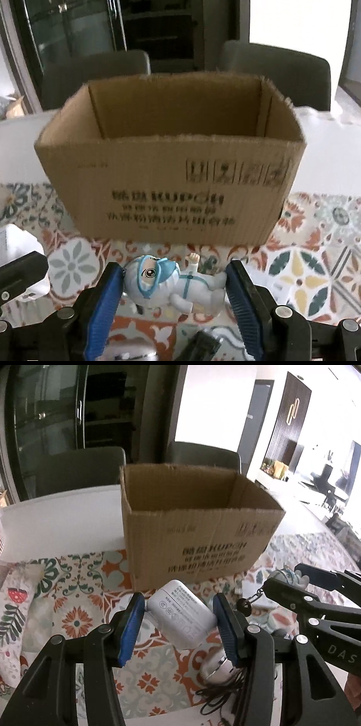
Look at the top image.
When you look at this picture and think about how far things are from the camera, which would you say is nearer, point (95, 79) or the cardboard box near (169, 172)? cardboard box near (169, 172)
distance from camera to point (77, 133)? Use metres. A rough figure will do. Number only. 0.27
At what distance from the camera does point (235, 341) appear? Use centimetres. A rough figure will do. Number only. 19
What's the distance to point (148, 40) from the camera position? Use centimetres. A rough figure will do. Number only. 278
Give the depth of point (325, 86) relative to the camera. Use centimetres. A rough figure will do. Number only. 61
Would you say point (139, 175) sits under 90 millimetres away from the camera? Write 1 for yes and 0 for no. 0
